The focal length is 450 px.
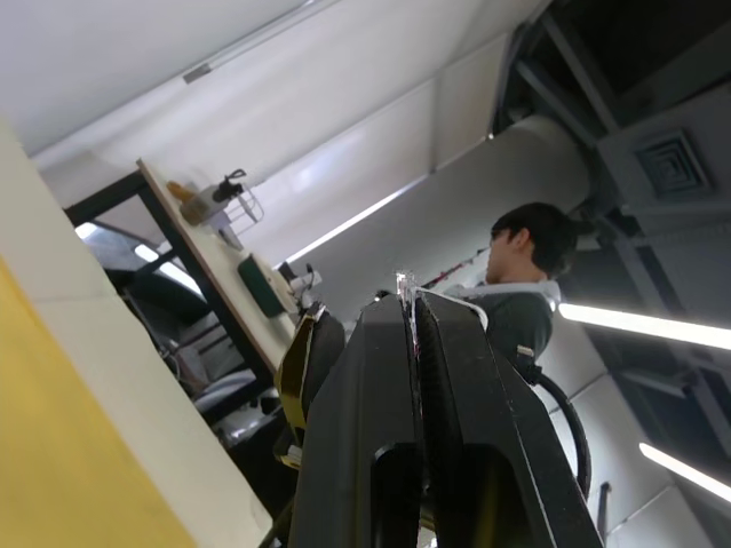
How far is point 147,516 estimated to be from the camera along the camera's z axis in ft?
1.33

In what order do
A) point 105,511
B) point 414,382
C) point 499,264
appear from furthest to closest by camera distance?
point 499,264
point 105,511
point 414,382

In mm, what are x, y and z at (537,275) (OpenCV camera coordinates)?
(423, 3, 1102)

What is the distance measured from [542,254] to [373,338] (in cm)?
110.9

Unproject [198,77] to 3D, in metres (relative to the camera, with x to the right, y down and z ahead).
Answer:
(-0.494, -0.583, 1.324)

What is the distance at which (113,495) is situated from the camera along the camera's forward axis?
38.4 cm

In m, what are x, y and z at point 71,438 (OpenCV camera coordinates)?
(-0.250, 0.140, 0.380)

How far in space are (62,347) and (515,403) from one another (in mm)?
536

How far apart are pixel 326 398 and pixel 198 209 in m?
1.35

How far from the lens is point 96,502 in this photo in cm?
36.0

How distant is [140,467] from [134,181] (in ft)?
3.13

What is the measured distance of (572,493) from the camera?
0.186 feet

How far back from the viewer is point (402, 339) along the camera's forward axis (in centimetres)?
7.4

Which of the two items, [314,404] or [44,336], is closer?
[314,404]

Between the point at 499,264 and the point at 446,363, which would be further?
the point at 499,264

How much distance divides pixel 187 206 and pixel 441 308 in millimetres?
1342

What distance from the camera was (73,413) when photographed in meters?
0.40

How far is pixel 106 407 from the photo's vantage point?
47.8cm

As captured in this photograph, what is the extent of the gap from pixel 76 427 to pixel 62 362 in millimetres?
71

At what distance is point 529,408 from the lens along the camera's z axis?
6.6cm

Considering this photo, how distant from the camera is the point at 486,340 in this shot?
0.246 ft

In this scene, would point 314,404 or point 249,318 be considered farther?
point 249,318

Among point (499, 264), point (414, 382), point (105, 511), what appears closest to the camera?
point (414, 382)
